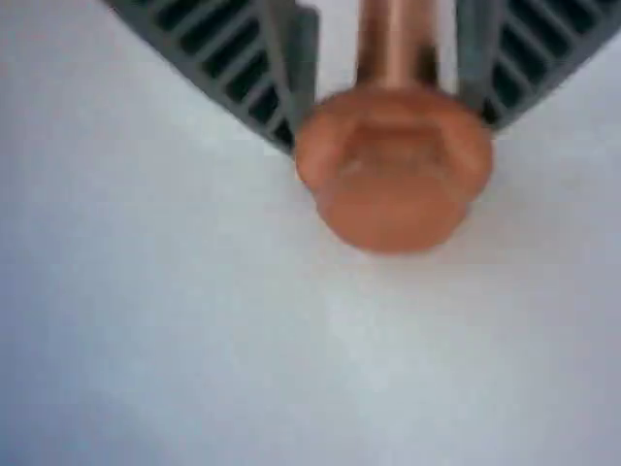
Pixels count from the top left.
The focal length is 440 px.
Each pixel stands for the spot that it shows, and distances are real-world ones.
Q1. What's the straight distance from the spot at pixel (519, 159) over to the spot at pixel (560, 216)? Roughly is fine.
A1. The distance is about 25mm.

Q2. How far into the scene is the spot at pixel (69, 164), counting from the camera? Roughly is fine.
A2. It's roughly 124mm from the lens.

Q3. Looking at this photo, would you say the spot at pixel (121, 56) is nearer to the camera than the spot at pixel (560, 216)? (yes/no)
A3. Yes

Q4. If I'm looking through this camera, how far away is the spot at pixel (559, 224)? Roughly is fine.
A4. Around 136mm.

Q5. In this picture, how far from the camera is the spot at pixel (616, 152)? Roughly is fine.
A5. Roughly 124mm.

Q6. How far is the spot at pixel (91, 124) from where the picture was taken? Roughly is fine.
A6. 118mm, roughly.

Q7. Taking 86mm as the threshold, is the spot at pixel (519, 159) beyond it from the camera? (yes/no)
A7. Yes

